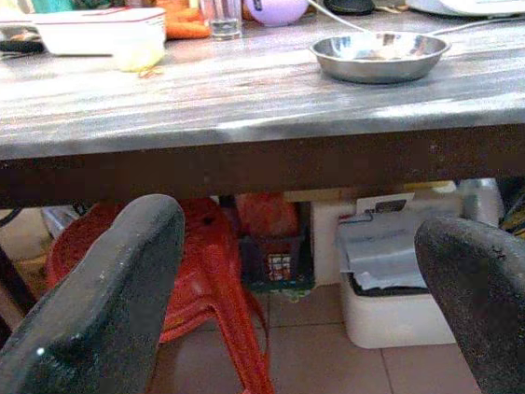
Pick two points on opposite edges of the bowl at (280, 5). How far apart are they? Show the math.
Physical size ≈ 11.8 cm
Edge pixels: (248, 7), (306, 5)
Size in the image = √((306 - 248)² + (7 - 5)²) = 58 px
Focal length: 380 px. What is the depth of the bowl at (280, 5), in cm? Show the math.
Depth = focal length · physical size / size in the image = 380 · 11.8 / 58 = 77.3 cm
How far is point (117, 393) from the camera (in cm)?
6.5
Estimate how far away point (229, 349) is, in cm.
70.4
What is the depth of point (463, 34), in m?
0.61
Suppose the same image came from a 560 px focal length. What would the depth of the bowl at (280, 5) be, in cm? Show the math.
Depth = focal length · physical size / size in the image = 560 · 11.8 / 58 = 113.9 cm
